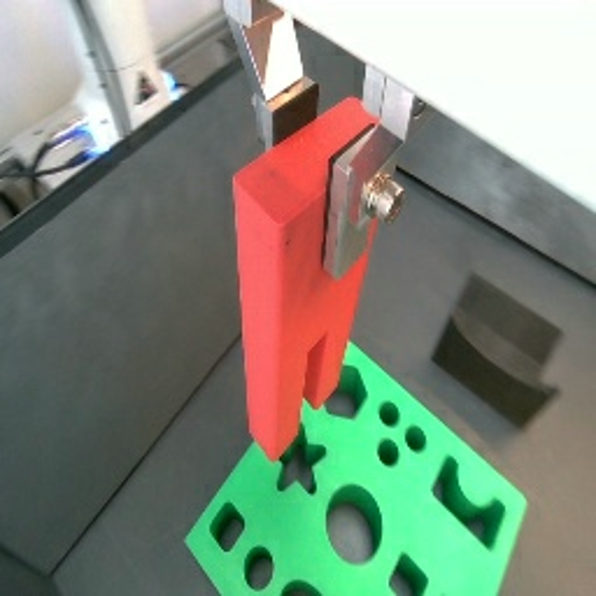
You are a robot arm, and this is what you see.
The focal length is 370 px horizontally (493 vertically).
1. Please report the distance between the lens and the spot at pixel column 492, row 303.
Roughly 48.1 centimeters from the viewpoint.
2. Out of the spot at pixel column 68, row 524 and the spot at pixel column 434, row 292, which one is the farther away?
I'd go with the spot at pixel column 434, row 292.
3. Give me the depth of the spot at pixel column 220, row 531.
36.1 centimeters from the camera.
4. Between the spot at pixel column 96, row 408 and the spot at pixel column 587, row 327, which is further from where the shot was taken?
My answer is the spot at pixel column 587, row 327.
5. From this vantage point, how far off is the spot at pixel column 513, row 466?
The depth is 40.7 centimeters.
